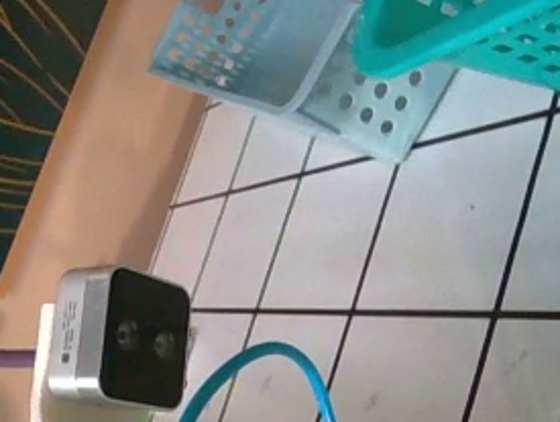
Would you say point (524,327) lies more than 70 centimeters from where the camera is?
No
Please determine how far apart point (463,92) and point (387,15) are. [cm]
12.1 centimeters or so.
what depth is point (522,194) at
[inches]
About 15.6 inches from the camera.
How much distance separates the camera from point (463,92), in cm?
Roughly 46.4 centimeters from the viewpoint.
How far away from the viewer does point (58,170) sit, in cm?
That's 76.4 centimeters.
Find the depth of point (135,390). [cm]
The camera is 23.9 centimeters from point (135,390).
